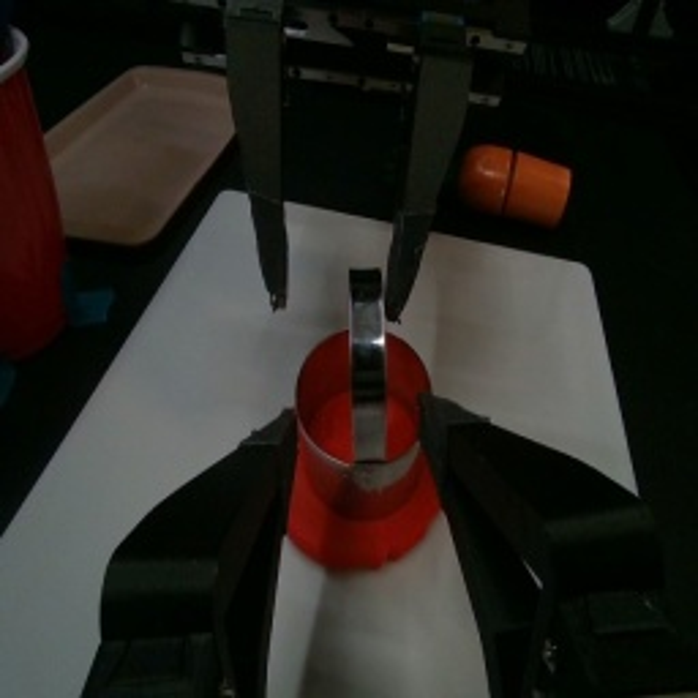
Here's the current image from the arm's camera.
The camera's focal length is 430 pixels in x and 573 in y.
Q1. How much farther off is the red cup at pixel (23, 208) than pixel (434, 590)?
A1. ~2.7 cm

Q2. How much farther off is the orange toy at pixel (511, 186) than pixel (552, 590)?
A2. ~20.1 cm

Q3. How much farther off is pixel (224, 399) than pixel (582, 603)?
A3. ~13.7 cm

